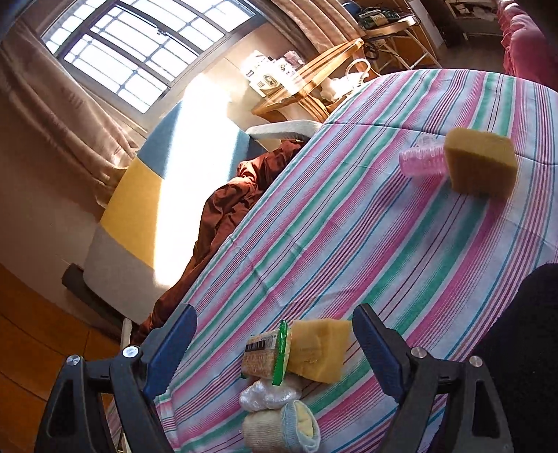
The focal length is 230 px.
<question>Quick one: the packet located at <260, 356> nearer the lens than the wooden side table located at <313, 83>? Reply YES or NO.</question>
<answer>YES</answer>
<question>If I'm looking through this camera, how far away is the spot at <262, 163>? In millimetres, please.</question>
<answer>It's about 649 mm away.</answer>
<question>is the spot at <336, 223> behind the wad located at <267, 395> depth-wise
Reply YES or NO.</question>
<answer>YES</answer>
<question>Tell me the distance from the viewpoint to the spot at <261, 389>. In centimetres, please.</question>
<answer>Its depth is about 17.1 cm.</answer>
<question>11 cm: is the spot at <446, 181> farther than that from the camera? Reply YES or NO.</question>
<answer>YES</answer>
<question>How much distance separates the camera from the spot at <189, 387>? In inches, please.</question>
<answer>The camera is 11.3 in from the spot at <189, 387>.</answer>
